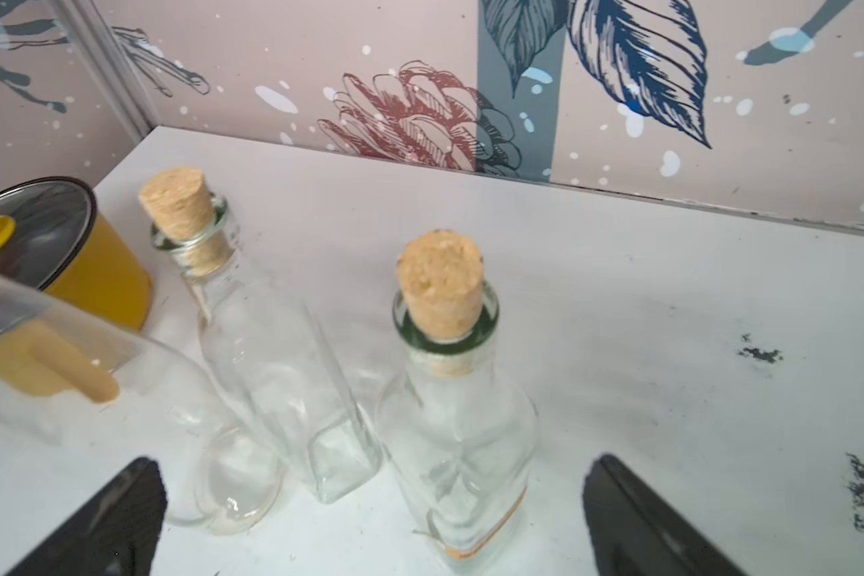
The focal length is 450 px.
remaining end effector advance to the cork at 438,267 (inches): 1.4
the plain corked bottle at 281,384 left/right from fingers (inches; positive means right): -1.8
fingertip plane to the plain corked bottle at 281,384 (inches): 3.9
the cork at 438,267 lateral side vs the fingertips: right
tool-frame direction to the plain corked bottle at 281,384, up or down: down
